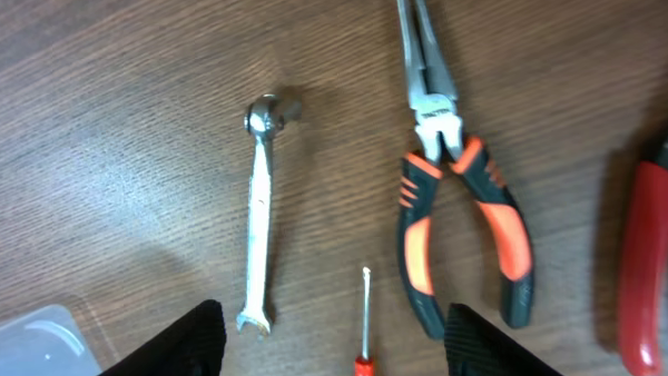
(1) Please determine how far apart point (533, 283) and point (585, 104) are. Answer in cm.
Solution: Around 8.3 cm
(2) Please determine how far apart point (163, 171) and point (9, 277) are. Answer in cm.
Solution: Around 12.5 cm
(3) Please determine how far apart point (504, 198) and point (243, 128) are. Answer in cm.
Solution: Around 12.7 cm
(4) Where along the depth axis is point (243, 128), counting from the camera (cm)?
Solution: Around 18.2 cm
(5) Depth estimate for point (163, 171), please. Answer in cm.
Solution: Around 19.2 cm
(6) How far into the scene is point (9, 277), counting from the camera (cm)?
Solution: Around 21.7 cm
